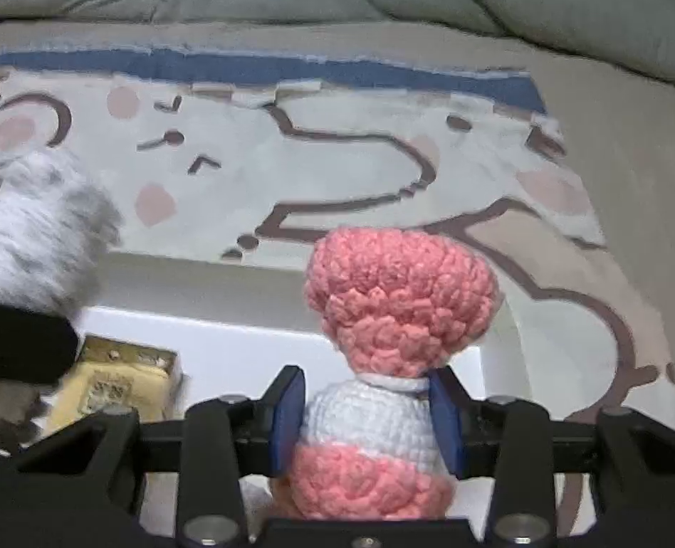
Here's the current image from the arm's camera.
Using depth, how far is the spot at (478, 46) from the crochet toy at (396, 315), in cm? Approx. 57cm.
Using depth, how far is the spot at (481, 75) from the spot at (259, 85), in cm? Approx. 24cm.
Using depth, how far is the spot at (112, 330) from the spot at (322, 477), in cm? Approx. 21cm.
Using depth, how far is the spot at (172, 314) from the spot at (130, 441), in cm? Approx. 22cm.
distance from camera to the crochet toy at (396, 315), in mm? Approx. 134mm.
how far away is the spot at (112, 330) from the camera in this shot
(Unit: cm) Approx. 29cm.
